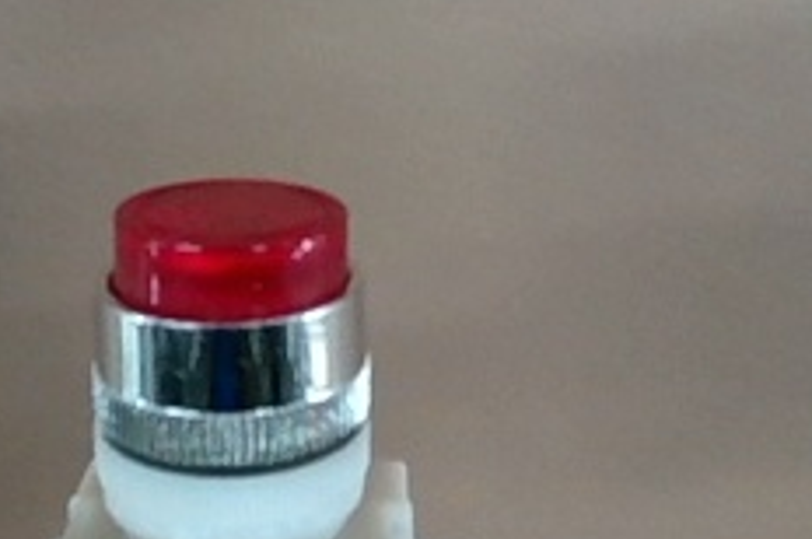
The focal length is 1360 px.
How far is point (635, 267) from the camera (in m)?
0.241
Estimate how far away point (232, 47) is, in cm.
23.1
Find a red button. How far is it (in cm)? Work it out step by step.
Position in the image: (229, 250)
Edges: (117, 250), (344, 250)
Apparent size = 344 − 117 = 227 px
Physical size ≈ 2.3 cm
Distance = focal length × physical size ÷ apparent size = 1360 × 2.3 ÷ 227 = 13.8 cm
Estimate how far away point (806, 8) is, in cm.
22.8
